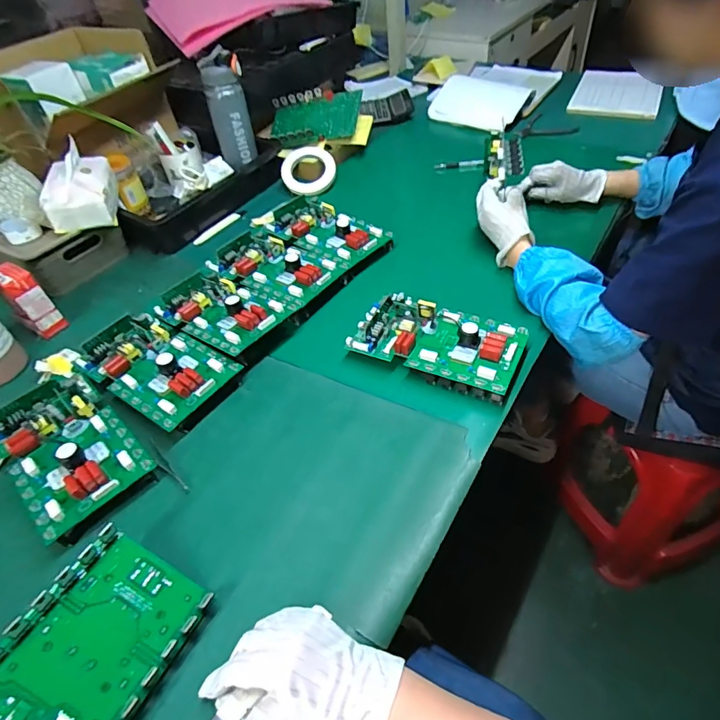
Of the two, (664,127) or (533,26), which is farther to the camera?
(533,26)

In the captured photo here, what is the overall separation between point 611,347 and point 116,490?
0.609m

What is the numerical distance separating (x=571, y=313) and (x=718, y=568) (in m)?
0.779

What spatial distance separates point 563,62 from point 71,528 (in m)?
2.452

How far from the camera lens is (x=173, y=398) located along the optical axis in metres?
0.605

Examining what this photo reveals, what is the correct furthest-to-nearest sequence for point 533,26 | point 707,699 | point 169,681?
1. point 533,26
2. point 707,699
3. point 169,681

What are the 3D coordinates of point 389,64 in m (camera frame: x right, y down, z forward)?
(0.093, -0.901, 1.455)

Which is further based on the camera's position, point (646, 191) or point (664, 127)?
point (664, 127)

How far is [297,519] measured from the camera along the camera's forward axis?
0.501m

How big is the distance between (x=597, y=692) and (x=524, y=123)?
1.250 meters

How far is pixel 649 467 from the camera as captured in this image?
851 mm

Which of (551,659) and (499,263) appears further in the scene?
(551,659)

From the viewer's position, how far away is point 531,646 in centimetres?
99.0

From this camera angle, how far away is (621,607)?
999 mm

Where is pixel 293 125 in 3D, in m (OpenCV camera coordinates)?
(-0.156, -0.554, 1.134)

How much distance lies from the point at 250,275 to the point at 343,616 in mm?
530

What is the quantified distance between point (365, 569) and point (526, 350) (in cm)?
35.9

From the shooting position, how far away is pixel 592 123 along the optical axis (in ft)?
3.671

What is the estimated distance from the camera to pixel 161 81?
1.032m

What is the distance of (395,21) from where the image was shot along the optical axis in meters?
1.365

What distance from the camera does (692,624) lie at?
94.0 centimetres

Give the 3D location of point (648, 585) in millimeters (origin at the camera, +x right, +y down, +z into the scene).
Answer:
(630, 492, 1000)

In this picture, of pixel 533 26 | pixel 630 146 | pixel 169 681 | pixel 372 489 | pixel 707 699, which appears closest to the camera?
pixel 169 681
